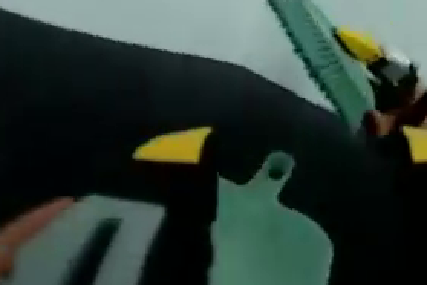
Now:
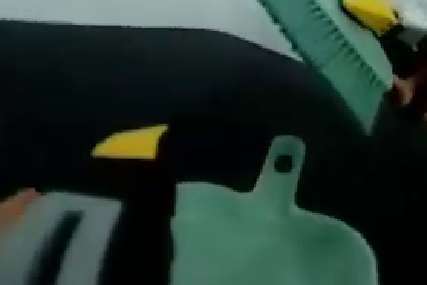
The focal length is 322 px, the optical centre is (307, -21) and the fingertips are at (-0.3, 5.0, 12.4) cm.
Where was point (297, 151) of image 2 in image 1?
[287, 166]
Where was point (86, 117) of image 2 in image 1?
[114, 130]
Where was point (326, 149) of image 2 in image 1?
[311, 172]
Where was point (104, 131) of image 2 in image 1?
[144, 135]
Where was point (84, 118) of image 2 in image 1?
[113, 132]
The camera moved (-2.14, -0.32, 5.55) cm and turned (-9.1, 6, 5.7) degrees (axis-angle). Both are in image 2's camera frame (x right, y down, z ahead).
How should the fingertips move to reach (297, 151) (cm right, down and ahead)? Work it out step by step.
Match in image 1: (287, 166)
Lens distortion: too large to triangulate
Depth ≈ 25.8 cm
Right of the camera ≈ -0.9 cm
Down from the camera ≈ 15.4 cm
From the fingertips = (right, down, depth) - fingertips = (-0.9, 15.4, 25.8) - (-0.3, 5.0, 12.4) = (-0.6, 10.4, 13.4) cm
Would the fingertips close on that exact spot? no
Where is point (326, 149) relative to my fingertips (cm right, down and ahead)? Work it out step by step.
Match in image 1: (311, 172)
Lens distortion: too large to triangulate
Depth ≈ 31.7 cm
Right of the camera ≈ 2.1 cm
Down from the camera ≈ 18.6 cm
From the fingertips = (right, down, depth) - fingertips = (2.1, 18.6, 31.7) - (-0.3, 5.0, 12.4) = (2.4, 13.6, 19.3) cm
Would the fingertips close on that exact spot? no
